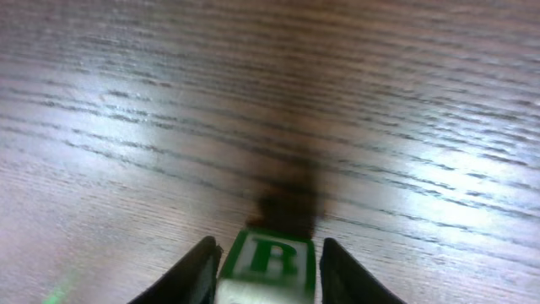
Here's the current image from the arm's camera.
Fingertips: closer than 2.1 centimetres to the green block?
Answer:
Yes.
